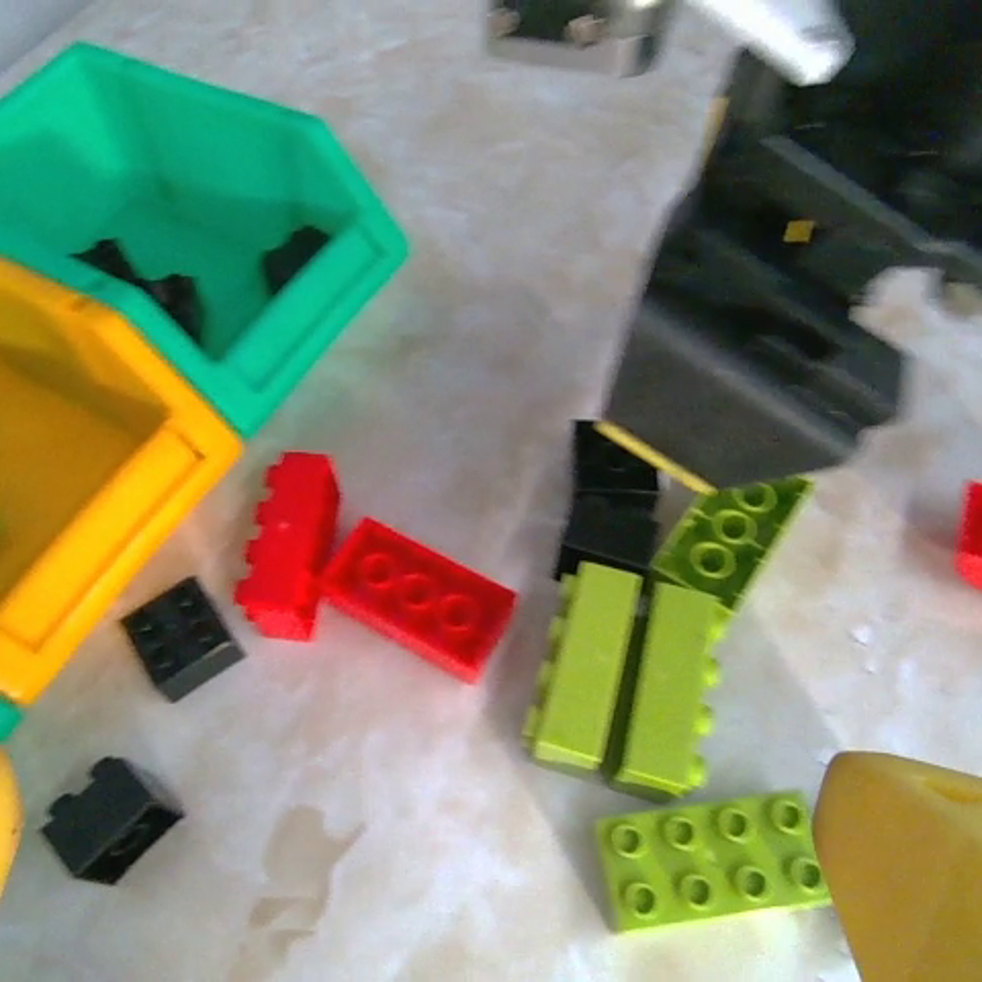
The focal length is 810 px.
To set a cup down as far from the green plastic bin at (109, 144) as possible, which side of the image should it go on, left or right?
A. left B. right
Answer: B
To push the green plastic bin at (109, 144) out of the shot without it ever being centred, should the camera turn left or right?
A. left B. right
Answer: B
